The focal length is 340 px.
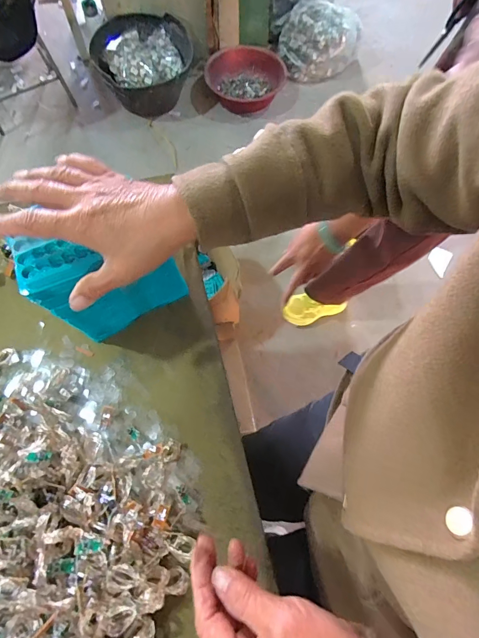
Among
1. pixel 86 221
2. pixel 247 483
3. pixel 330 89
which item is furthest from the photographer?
pixel 330 89

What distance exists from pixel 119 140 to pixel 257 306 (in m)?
0.987

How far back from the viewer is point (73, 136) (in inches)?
57.93

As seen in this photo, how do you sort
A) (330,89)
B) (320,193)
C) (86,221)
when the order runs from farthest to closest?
(330,89) → (320,193) → (86,221)

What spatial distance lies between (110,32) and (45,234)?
1.621 metres

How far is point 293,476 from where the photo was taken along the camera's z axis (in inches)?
22.27

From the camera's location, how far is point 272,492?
558 millimetres

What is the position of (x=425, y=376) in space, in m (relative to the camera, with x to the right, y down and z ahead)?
(0.106, 0.033, 0.195)

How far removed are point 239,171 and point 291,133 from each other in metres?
0.061

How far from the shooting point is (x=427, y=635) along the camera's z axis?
185 mm

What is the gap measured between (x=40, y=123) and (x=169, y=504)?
5.510 feet

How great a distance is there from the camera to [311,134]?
0.278 metres

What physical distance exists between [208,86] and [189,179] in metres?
1.596

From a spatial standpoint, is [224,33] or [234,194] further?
[224,33]

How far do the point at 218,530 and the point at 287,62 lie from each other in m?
1.898

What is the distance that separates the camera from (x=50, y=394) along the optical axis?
15.12 inches

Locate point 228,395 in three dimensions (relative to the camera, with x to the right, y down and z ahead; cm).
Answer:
(-1.3, 9.0, 39.7)

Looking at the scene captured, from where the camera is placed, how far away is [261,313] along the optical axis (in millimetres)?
1196

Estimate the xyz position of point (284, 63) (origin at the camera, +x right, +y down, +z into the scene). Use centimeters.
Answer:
(21.1, -119.6, 159.2)

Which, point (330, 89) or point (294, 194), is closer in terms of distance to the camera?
point (294, 194)

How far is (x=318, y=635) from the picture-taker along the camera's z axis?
0.218 meters

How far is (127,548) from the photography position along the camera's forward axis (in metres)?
0.318
